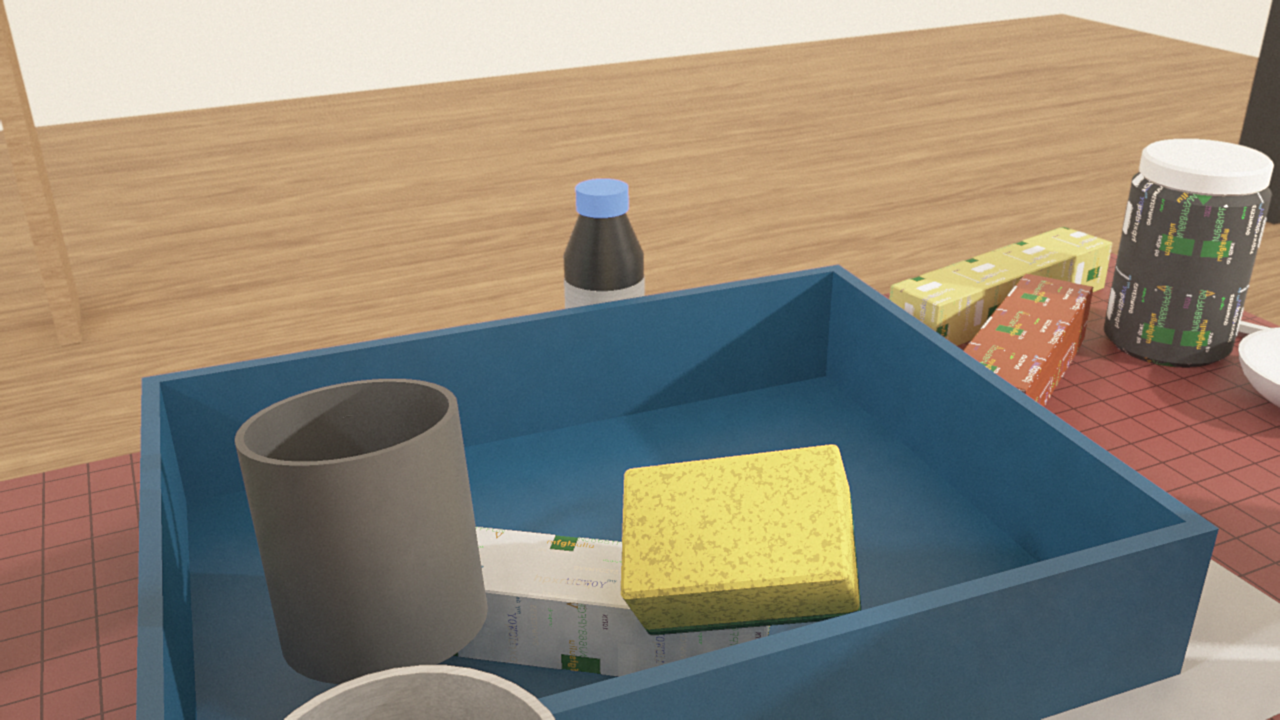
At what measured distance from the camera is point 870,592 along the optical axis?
53.3cm

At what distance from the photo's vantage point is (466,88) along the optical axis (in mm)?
4825

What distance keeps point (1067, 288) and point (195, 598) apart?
0.558 m

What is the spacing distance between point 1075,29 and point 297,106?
385.5 cm

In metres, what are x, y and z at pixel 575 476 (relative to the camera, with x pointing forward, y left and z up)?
(0.624, 0.035, -0.064)

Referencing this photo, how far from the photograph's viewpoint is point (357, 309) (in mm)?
2806

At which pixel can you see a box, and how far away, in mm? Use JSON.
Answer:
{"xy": [994, 278], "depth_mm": 779}

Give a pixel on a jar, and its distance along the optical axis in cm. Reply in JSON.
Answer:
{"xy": [1187, 251], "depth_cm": 70.1}

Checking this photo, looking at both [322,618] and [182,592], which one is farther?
[182,592]

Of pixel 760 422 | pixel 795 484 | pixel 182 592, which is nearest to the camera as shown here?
pixel 795 484

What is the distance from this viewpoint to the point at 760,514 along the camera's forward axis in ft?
1.438

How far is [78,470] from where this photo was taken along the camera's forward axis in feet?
2.103

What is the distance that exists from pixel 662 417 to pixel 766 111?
3922 mm

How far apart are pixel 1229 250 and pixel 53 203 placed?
2675mm

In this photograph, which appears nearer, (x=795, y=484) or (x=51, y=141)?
(x=795, y=484)

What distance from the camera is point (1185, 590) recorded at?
46.2 cm

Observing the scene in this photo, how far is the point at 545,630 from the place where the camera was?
0.479 m

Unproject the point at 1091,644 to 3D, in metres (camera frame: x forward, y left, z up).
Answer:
(0.455, -0.179, -0.113)

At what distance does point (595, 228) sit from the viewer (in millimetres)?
649
